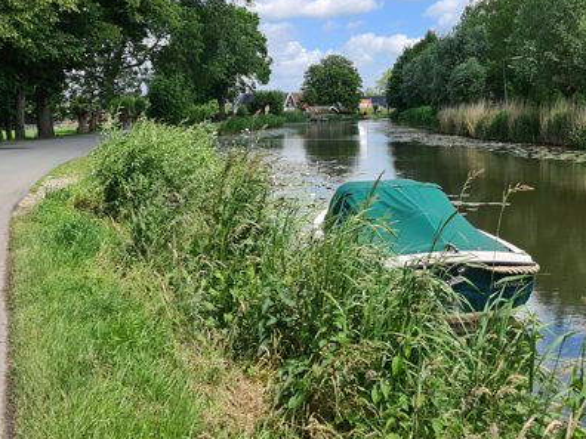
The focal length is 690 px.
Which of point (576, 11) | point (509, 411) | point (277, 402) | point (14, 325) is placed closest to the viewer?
point (509, 411)

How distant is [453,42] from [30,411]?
51788mm

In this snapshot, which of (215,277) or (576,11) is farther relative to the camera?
(576,11)

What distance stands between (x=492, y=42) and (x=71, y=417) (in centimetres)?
4982

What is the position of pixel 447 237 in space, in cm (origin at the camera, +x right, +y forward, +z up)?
(182, 797, -20)

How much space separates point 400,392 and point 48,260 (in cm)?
448

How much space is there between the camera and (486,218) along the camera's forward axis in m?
14.8

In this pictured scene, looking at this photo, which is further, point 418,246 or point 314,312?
point 418,246

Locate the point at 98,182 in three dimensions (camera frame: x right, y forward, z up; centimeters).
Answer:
(-304, 1112, 61)

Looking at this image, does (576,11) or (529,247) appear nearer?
(529,247)

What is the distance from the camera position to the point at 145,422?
3.99 metres

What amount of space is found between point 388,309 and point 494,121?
37125 millimetres

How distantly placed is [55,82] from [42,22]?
8539 millimetres

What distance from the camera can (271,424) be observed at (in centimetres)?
458

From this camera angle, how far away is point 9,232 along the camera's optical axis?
9630 mm

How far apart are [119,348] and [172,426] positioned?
120 centimetres

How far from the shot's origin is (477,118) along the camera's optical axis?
141 ft

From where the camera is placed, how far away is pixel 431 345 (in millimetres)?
4719

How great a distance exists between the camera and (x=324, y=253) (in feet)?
18.6

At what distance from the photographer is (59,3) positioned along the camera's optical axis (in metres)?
25.3

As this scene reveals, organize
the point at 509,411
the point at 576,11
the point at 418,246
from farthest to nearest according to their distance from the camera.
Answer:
the point at 576,11
the point at 418,246
the point at 509,411

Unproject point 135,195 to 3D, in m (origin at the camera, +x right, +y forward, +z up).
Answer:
(-2.17, 9.79, 0.35)

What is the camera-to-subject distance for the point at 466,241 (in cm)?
780
